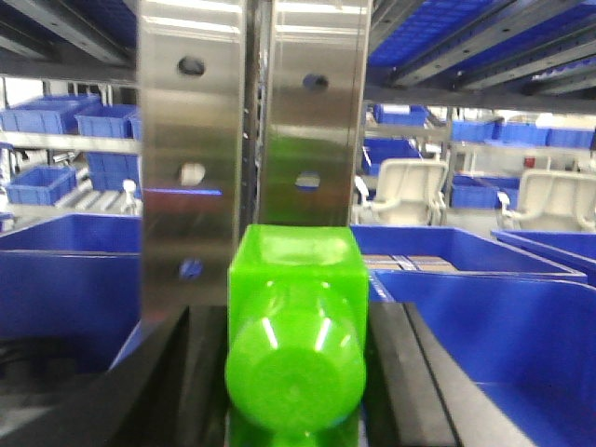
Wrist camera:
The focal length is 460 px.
Please tell me the depth of pixel (x=537, y=186) as seen from the camera. Measure in cm. Answer: I'd estimate 221.3 cm.
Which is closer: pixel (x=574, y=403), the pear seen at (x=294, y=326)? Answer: I don't see the pear anywhere in the frame.
